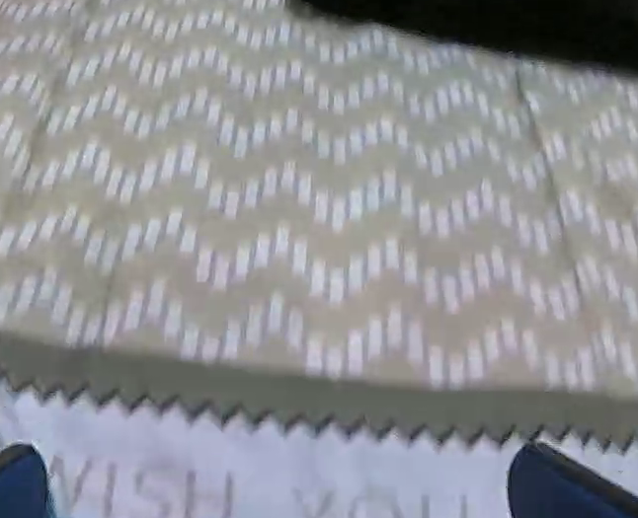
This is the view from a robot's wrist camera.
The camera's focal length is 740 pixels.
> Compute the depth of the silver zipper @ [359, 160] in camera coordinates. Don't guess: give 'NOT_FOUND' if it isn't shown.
NOT_FOUND
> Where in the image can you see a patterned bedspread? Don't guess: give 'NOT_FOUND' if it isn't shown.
[169, 154]
